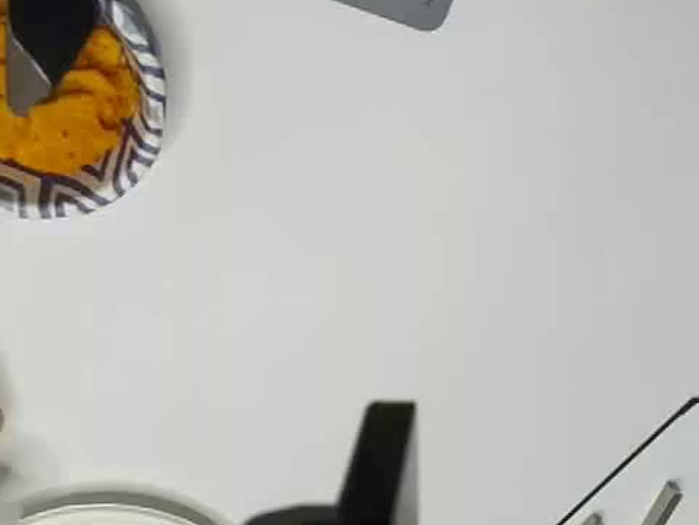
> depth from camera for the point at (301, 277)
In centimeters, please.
72.5 centimeters.
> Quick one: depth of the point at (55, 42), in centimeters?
60.8 centimeters.
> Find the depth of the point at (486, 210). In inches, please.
27.8 inches.
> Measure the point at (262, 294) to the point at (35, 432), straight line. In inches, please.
7.6 inches.
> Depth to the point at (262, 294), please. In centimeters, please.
73.1 centimeters.
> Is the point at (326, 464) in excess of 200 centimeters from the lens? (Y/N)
N.
